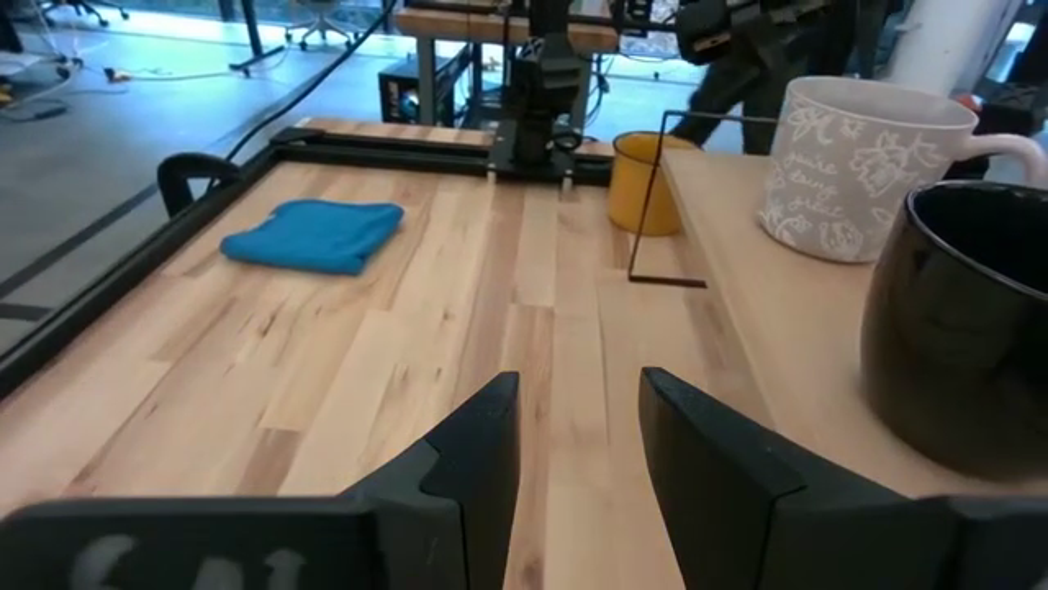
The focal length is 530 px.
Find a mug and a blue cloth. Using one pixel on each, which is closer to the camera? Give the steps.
Mug: at (955, 320), depth: about 18.5 cm
Blue cloth: at (318, 236), depth: about 57.5 cm
Compare the depths: 18.5 < 57.5
Closer to the camera: mug
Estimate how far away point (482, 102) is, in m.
3.170
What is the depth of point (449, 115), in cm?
265.9
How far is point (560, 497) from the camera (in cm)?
35.8
